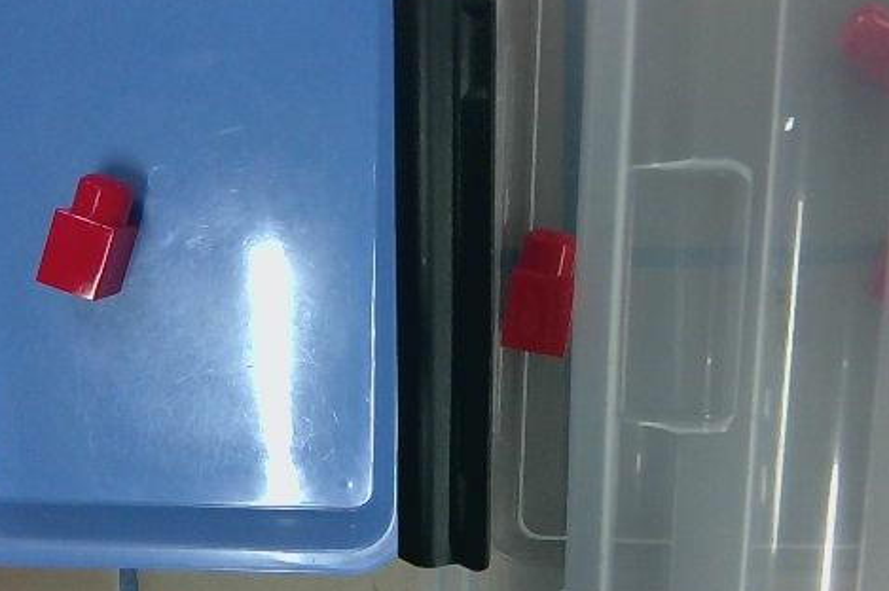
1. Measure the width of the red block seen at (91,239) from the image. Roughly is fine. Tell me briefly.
It's about 4cm across.
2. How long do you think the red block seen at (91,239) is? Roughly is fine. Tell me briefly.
About 6cm, I think.
